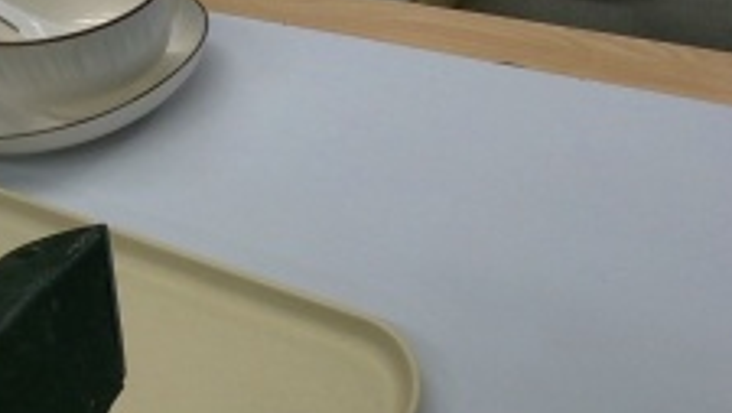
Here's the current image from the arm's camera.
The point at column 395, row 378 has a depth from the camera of 0.259 metres.
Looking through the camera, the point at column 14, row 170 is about 0.377 metres away.
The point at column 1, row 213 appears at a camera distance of 0.345 metres.
